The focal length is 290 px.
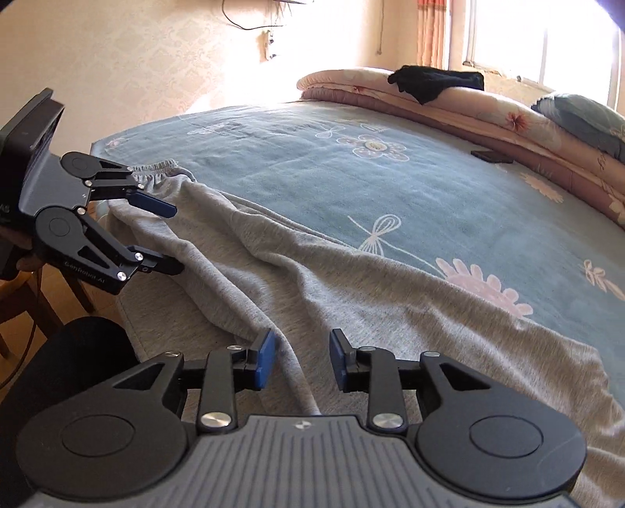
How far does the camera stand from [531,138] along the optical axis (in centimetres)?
64.4

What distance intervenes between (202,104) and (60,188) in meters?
1.611

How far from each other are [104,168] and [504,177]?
753mm

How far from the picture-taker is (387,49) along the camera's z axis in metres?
2.010

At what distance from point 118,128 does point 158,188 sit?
1293 mm

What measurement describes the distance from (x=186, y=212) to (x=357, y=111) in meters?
0.893

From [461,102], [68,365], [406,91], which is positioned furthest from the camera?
[406,91]

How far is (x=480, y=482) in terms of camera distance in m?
0.034

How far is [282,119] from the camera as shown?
78.9cm

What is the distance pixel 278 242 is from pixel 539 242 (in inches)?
15.96

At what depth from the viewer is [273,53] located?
1490mm

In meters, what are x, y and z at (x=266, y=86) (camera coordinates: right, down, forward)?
(-0.242, -1.194, 1.622)

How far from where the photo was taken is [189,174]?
1.316 ft

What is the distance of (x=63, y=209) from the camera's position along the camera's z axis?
165 mm

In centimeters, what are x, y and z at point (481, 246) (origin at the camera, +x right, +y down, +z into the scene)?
(23.4, -3.0, 33.0)

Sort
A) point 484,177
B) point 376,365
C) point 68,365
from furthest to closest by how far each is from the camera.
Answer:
point 484,177
point 68,365
point 376,365

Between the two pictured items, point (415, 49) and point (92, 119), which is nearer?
point (92, 119)

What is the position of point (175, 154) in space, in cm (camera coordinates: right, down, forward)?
(-28.4, -25.3, 56.4)

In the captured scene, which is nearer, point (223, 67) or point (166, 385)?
point (166, 385)

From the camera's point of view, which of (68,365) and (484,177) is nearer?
(68,365)

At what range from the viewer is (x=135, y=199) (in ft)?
0.810

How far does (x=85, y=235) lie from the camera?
18.0 cm

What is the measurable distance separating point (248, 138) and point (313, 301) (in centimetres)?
53.7
